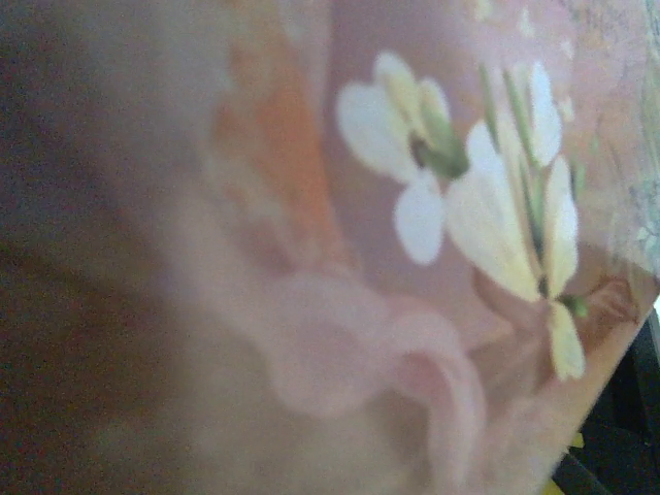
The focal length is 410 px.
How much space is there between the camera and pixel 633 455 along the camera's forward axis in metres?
0.097

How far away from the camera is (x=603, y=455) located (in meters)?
0.098
